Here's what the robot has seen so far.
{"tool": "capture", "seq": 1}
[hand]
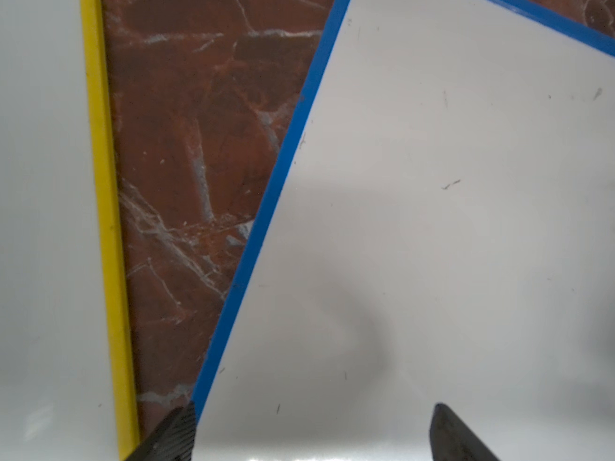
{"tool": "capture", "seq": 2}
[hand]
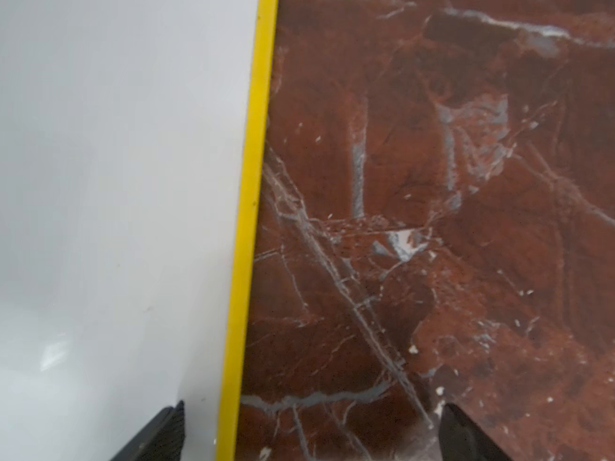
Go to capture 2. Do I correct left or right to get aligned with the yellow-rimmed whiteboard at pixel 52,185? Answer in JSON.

{"estimate": "left"}

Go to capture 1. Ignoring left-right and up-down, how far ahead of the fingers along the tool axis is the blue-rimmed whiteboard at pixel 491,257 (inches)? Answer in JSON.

{"estimate_in": 1.8}

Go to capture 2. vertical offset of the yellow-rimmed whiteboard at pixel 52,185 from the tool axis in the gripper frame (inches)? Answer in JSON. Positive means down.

{"down_in": -2.3}

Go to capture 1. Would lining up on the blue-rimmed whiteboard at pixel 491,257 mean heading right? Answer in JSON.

{"estimate": true}

